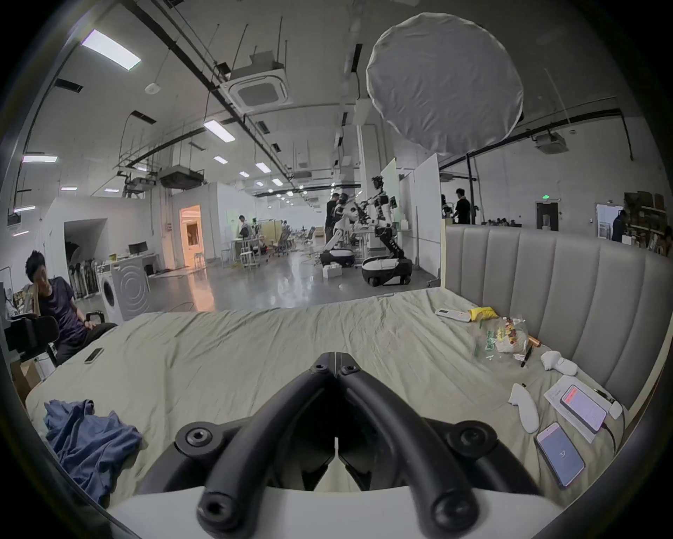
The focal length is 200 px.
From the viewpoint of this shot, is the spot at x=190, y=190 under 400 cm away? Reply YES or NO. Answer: NO
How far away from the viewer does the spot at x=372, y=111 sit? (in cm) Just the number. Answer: 507.3
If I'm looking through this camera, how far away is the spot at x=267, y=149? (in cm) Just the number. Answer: 627.6
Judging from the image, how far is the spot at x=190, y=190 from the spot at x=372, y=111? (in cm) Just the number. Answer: 705.8
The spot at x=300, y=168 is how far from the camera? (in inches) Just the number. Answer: 284.9
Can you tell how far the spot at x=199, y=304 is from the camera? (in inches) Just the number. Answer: 104.7
